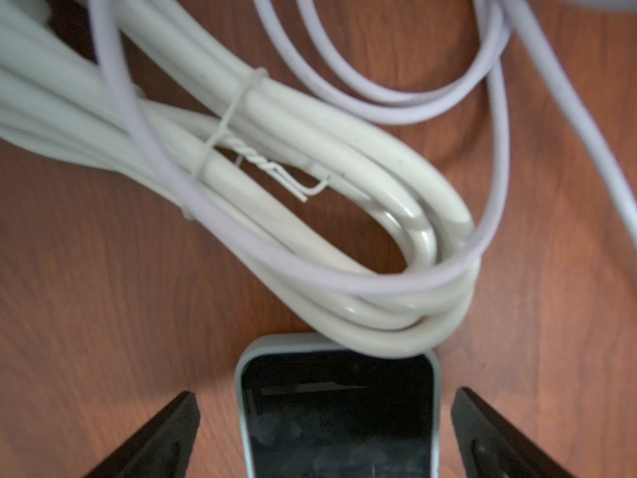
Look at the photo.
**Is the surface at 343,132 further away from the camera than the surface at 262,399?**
no

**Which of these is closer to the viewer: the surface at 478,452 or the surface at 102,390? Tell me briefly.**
the surface at 478,452

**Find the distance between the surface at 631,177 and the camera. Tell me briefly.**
Approximately 88 mm.

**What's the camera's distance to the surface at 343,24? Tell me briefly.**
87 mm from the camera.

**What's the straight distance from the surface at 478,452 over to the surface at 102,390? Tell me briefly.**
Roughly 146 mm in a straight line.

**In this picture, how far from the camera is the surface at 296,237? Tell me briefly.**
Estimated at 75 mm.

